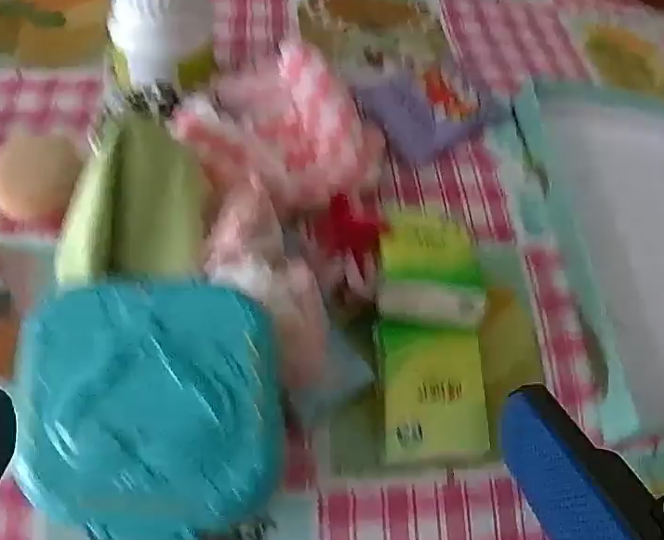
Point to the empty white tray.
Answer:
[584, 238]

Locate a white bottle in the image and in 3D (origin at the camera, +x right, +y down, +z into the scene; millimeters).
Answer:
(161, 6), at (-79, -125, 241)

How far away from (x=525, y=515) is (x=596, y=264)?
14.9 centimetres

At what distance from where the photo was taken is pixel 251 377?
16.4 cm

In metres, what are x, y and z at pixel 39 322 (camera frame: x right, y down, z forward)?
(-0.090, 0.018, 0.161)

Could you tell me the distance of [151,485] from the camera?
14.4cm

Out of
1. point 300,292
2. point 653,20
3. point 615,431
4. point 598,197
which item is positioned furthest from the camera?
point 653,20

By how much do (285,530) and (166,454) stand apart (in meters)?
0.10

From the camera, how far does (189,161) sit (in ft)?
0.79

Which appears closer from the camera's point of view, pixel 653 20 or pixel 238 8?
pixel 238 8

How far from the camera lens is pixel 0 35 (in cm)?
32.7

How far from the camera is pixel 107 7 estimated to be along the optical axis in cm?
35.5

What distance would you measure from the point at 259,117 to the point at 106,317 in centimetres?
15.4

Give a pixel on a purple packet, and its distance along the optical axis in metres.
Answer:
(421, 112), 0.330 metres

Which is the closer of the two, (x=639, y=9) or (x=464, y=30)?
(x=464, y=30)

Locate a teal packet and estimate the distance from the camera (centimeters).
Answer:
(152,410), 15.2 centimeters

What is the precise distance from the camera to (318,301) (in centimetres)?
20.7

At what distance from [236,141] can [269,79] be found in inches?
3.10

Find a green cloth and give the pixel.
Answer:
(133,201)

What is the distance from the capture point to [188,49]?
0.885ft

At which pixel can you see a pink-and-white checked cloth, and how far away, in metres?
(305, 131), 0.290 metres

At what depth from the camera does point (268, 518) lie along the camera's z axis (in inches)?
8.70

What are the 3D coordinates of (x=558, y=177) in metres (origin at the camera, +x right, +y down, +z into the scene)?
(0.130, -0.050, 0.306)
